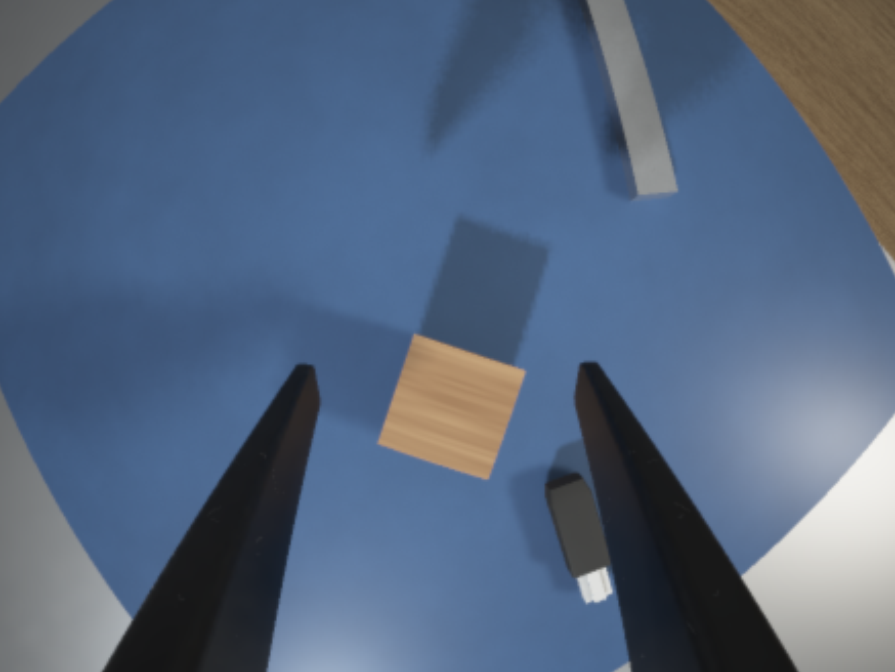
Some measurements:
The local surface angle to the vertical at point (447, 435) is 90°.
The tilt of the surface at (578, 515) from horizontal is 0°.
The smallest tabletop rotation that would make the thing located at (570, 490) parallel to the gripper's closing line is 72°.
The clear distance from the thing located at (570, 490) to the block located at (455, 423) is 28 millimeters.
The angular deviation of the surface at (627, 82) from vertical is 90°.
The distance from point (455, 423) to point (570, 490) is 59 millimeters.
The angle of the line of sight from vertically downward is 1°.
